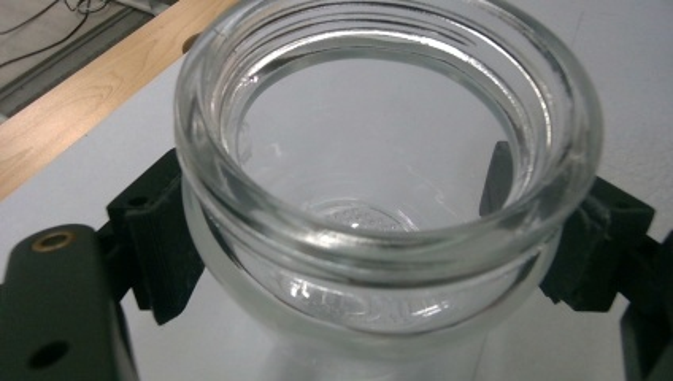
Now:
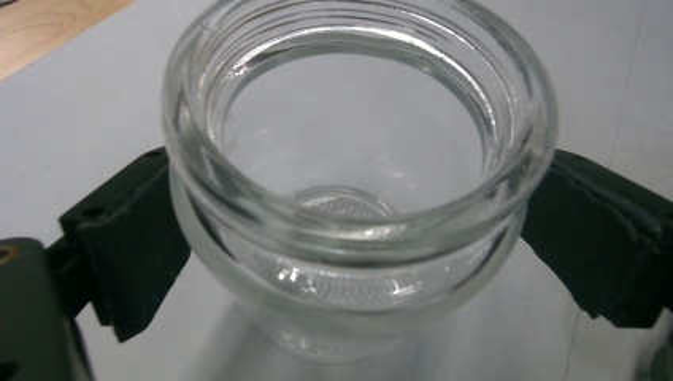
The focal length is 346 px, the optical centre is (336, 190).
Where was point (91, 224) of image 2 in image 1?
on the gripper
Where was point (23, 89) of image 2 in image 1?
[83, 155]
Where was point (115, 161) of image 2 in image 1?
hidden
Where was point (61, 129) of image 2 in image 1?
[113, 184]
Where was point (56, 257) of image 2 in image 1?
on the gripper
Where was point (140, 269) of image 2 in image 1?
on the gripper
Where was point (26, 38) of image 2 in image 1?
[77, 110]
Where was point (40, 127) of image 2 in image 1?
[98, 184]
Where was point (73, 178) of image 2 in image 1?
hidden
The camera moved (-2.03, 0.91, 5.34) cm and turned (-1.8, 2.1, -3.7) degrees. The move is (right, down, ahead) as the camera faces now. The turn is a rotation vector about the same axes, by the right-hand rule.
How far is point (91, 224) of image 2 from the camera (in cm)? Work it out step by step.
Same point in image 1: it moves with the camera, so can't triangulate
Estimated depth ≈ 6.0 cm
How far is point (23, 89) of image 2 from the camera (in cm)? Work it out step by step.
Same point in image 1: (83, 155)
Lens distortion: small
With the camera's turn undone = (83, 155) rotated by (1.8, -2.1, 3.7) degrees = (65, 126)
Parallax in x = 65 - 23 = 42 px
Pixels from centre = 65 - 336 = -271 px
Depth = (focal length · move right - pixels from centre · move ahead) / parallax = (346 · (-2.03) - (-271) · 5.34) / 42 = (-702.38 - (-1447.14)) / 42 = 744.76 / 42 = 17.7 cm
